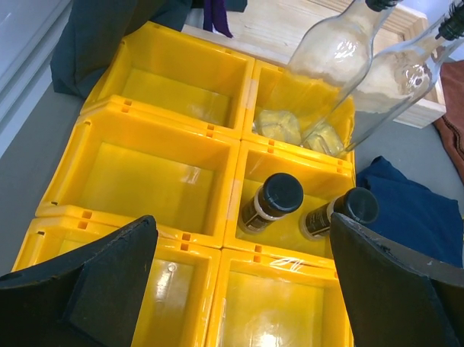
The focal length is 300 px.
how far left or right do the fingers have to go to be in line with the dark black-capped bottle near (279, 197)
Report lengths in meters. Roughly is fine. right: 0.04 m
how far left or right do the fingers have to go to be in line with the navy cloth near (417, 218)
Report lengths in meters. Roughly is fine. right: 0.25 m
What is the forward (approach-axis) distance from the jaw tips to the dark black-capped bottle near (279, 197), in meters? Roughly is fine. 0.09 m
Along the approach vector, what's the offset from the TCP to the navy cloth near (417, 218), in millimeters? 153 mm
